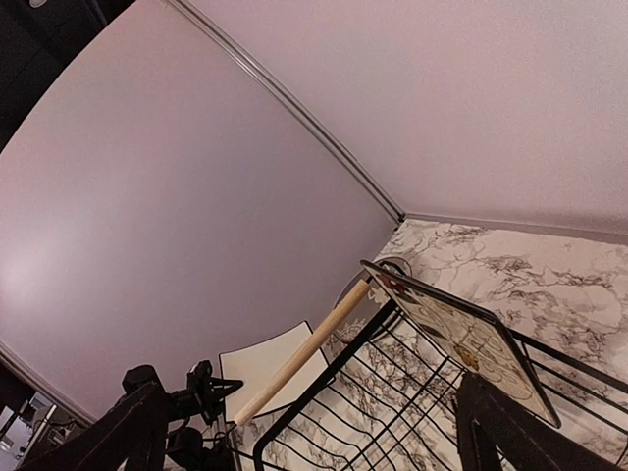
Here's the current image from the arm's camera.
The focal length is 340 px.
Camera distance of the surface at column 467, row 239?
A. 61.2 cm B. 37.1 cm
A

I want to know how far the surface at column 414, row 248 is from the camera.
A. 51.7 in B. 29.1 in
B

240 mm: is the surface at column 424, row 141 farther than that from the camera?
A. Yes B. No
A

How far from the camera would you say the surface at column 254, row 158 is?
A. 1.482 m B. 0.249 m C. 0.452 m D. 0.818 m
D

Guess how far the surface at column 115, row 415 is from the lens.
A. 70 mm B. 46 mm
A

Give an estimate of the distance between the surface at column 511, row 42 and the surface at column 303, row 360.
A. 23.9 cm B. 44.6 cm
B

